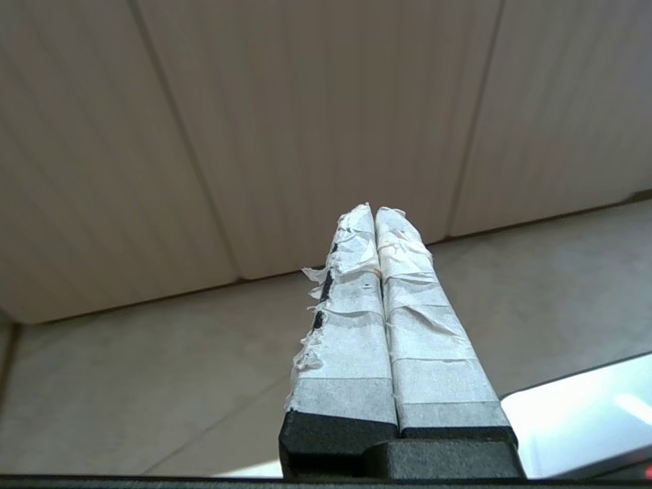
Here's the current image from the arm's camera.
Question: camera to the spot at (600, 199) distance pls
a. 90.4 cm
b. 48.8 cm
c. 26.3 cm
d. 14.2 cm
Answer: a.

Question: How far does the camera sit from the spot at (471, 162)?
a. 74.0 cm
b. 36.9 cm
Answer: a.

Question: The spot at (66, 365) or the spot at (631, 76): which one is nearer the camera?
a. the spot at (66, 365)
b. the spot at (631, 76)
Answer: b.

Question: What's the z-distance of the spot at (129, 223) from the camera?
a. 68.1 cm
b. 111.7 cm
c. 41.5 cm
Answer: a.

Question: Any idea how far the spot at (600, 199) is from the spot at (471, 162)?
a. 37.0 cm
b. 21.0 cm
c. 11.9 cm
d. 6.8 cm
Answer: a.

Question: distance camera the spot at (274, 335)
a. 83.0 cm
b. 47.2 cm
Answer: a.

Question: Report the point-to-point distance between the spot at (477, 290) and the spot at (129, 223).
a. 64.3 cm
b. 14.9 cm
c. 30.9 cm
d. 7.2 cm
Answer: a.

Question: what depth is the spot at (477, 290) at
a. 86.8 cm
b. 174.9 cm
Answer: a.

